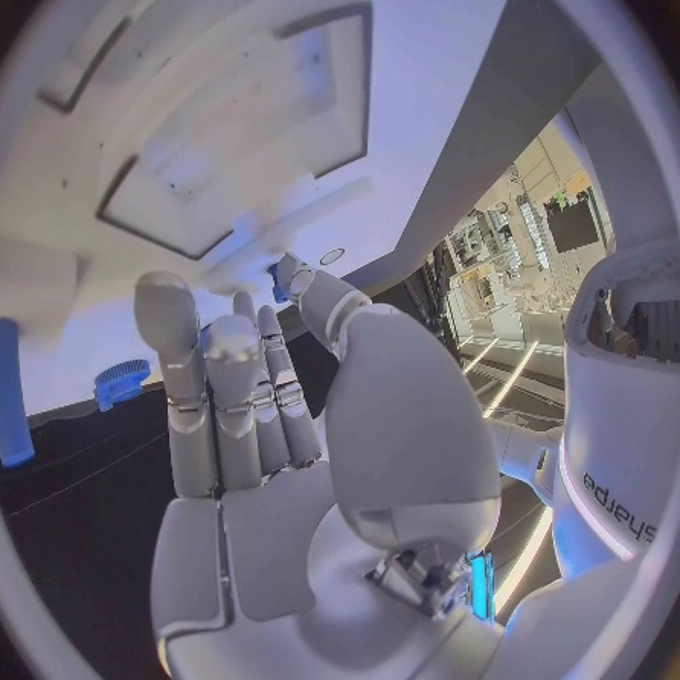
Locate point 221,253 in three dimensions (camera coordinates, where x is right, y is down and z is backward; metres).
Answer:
(-0.061, -0.036, -0.092)

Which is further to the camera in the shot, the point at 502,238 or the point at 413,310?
the point at 502,238

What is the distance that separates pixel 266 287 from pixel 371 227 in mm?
100

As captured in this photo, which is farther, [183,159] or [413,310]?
[413,310]

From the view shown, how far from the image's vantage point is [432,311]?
71.9 cm

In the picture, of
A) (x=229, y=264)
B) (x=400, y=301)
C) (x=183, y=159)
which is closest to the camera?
(x=183, y=159)

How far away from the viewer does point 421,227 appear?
234 millimetres

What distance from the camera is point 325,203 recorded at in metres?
0.105

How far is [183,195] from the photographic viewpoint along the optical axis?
0.038 m

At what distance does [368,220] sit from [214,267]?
117mm

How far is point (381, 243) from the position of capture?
222 mm

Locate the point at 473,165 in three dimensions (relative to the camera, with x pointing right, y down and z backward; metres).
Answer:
(0.115, -0.119, -0.129)

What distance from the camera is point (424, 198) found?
0.159m

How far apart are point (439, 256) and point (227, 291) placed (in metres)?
0.673

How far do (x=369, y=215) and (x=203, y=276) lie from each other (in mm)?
122

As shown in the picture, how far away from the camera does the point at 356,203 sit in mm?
123

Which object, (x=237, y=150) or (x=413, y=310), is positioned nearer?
(x=237, y=150)

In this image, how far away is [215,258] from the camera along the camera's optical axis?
3.64 inches

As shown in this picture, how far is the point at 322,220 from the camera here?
0.120m

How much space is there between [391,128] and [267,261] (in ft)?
0.319

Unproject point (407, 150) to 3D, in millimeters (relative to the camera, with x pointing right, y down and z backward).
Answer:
(38, -84, -92)

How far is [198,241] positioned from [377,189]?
108 mm

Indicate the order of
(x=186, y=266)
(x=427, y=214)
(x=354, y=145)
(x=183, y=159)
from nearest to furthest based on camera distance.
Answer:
(x=183, y=159), (x=354, y=145), (x=186, y=266), (x=427, y=214)
